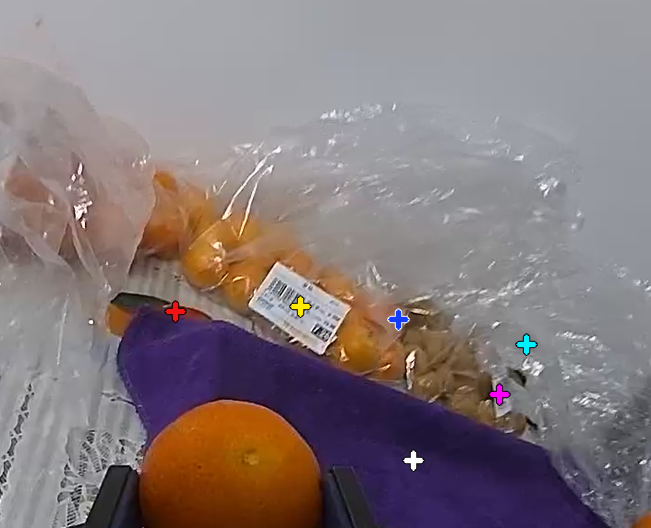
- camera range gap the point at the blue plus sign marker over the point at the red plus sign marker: 3 inches
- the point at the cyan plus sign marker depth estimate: 16 inches
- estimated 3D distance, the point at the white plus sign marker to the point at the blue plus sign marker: 4 inches
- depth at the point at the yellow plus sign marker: 14 inches
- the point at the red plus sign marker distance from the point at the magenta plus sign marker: 9 inches
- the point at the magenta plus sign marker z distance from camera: 16 inches
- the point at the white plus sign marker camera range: 13 inches
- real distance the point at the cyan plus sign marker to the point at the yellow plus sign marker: 7 inches
